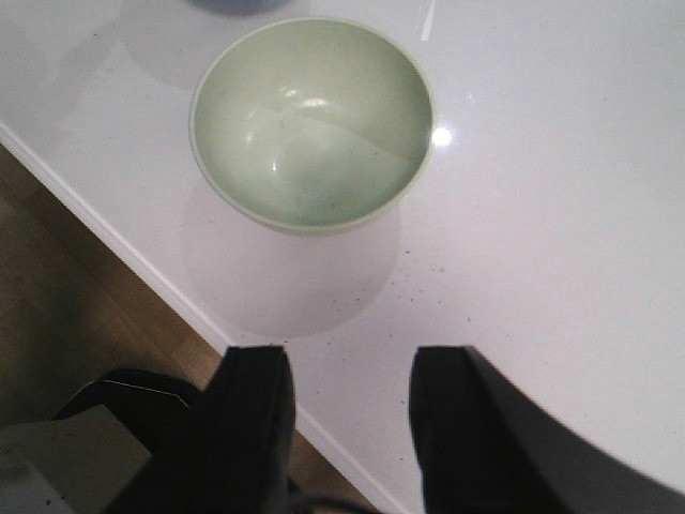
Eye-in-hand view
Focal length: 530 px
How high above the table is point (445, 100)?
0.0in
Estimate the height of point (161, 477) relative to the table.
9.0in
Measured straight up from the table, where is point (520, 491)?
9.1in
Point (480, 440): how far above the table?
8.7in
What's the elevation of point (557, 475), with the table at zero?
9.3in
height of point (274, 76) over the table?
1.6in
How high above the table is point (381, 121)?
1.1in
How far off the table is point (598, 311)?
0.0in
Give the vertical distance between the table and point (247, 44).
2.6in
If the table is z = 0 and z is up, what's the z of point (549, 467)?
9.2in
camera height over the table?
12.2in
